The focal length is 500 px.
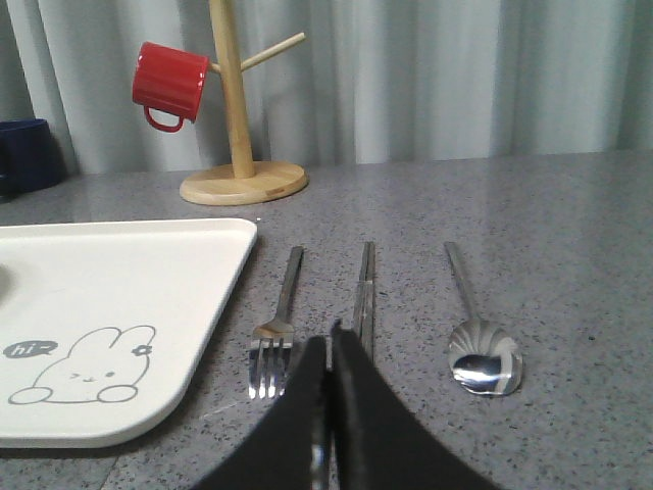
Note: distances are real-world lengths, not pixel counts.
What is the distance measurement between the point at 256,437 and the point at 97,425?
0.20 metres

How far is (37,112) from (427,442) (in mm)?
763

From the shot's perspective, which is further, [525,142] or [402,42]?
[525,142]

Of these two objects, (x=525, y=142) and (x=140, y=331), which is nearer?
(x=140, y=331)

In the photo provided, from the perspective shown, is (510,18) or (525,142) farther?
(525,142)

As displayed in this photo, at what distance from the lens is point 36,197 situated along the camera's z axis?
1.989 feet

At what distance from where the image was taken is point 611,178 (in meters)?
0.54

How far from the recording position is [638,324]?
0.29 metres

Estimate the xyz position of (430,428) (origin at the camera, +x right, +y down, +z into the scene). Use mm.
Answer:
(49, 89, 230)

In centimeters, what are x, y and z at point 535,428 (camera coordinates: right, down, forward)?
(9.5, 8.7, 22.6)

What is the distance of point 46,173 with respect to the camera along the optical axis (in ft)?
2.12

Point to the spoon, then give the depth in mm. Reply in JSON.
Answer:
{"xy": [480, 352], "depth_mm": 266}

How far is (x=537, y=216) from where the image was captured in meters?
0.46

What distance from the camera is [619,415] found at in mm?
230

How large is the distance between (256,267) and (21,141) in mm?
404

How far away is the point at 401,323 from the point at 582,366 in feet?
0.33

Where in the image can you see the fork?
[281, 317]

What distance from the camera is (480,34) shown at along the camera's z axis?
0.60 metres

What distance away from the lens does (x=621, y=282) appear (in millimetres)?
340
